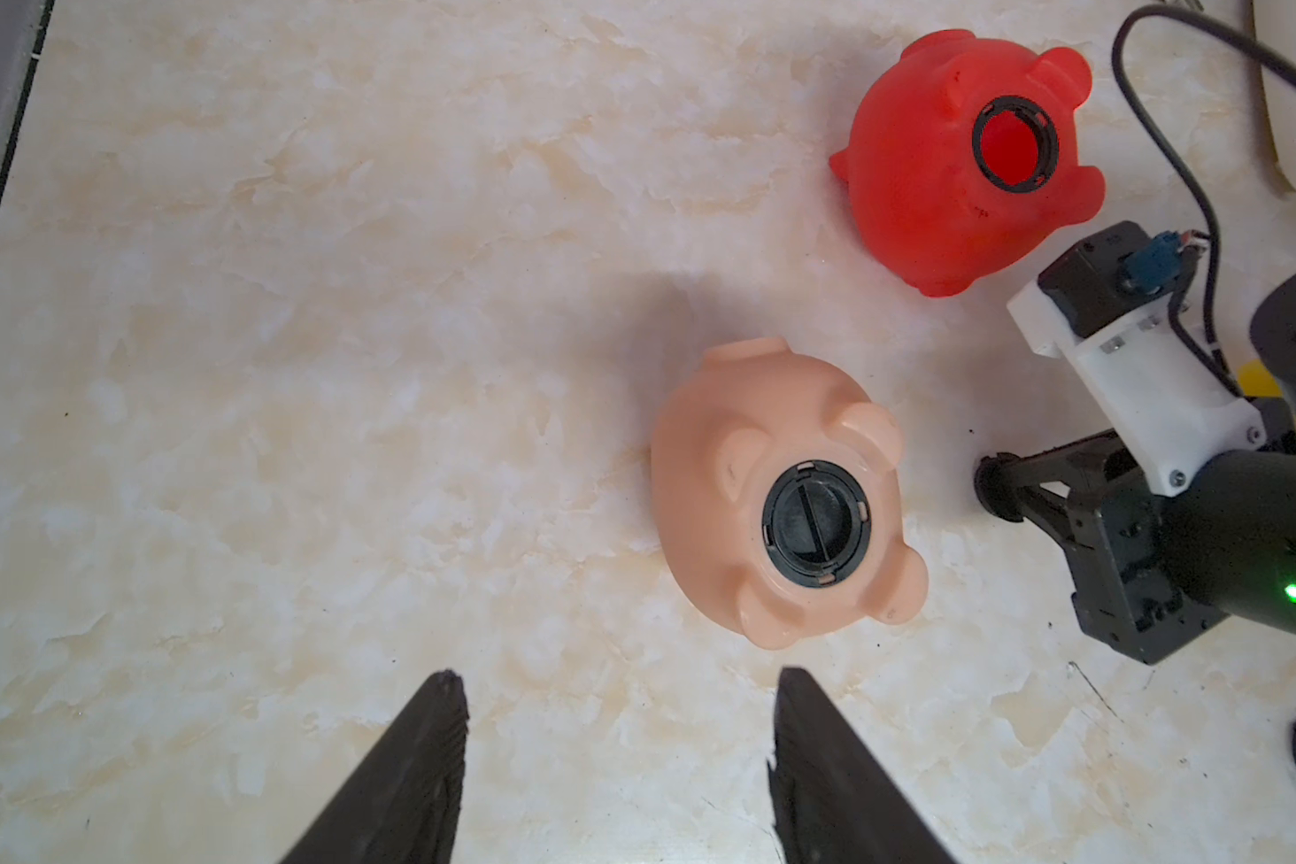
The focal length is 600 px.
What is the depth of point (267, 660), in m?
0.280
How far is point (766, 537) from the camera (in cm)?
22.0
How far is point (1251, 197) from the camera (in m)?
0.397
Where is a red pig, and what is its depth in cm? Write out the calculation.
Location: (962, 174)
Endpoints: (915, 42), (1029, 251)
Span in the image = sqrt((1029 - 915)^2 + (251 - 42)^2) = 238 px
Physical span: about 11.4 cm
Depth = focal length * physical span / span in the image = 600 * 11.4 / 238 = 28.7 cm
